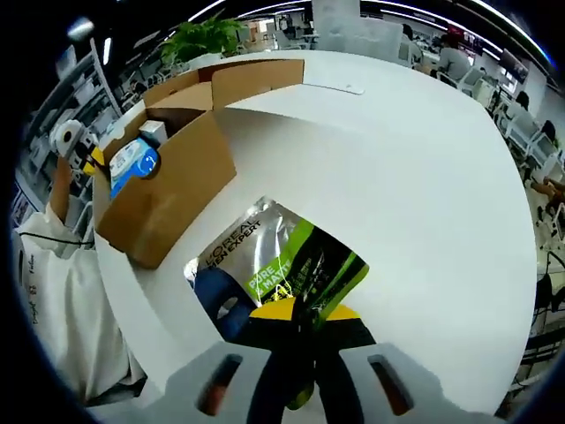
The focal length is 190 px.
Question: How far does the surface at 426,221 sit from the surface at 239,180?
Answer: 20.9 cm

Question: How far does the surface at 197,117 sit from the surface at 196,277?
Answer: 16.0 cm

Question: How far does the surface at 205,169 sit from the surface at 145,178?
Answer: 6.3 cm

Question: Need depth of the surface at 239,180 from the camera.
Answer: 20.4 cm

